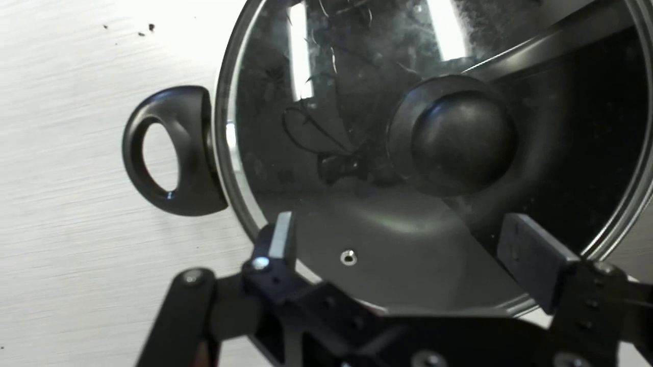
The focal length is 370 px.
Please report how much more distance separates the camera from the pot handle at (x=192, y=152) than from the point at (x=237, y=331). (Unit: mm)
113 millimetres.
Let me know the depth of the point at (x=189, y=259). (Unit: mm)
371 millimetres.
I'd like the distance from the camera to the point at (x=131, y=150). (Unit: mm)
226 millimetres.
